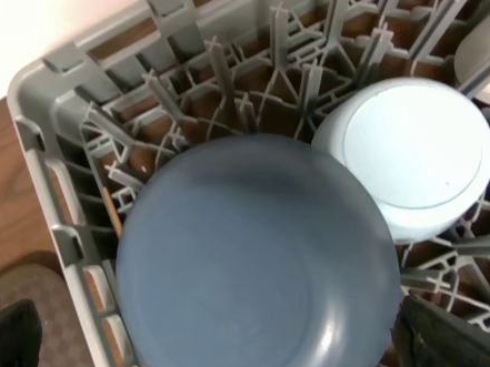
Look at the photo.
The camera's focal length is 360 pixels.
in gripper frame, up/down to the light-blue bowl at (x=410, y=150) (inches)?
Up by 0.2 inches.
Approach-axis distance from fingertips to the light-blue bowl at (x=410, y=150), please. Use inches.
Roughly 5.7 inches.
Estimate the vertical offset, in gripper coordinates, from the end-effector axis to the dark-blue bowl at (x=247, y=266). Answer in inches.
Down by 2.1 inches.
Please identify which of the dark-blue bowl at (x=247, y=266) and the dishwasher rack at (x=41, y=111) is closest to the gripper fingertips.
The dark-blue bowl.
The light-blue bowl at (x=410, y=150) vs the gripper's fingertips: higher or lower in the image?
Higher.
